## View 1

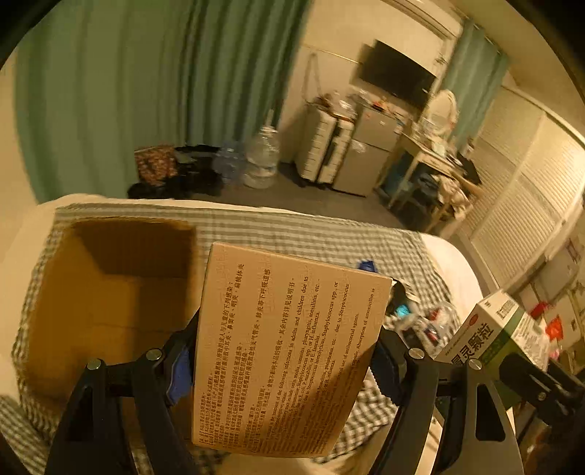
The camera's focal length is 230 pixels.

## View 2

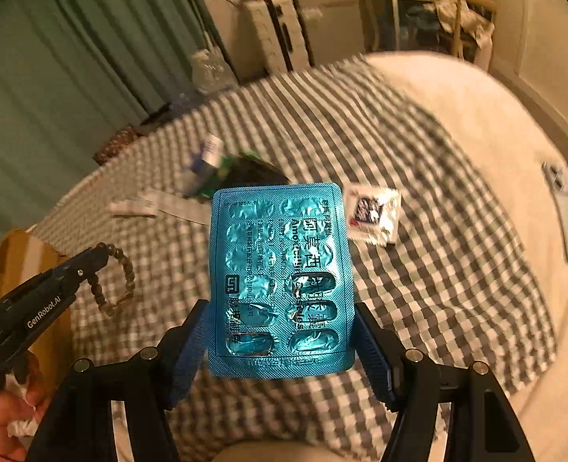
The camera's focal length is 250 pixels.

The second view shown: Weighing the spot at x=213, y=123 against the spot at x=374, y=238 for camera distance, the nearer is the spot at x=374, y=238.
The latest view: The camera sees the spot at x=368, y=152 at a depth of 27.4 centimetres.
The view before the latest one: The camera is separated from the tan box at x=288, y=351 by 7.9 centimetres.
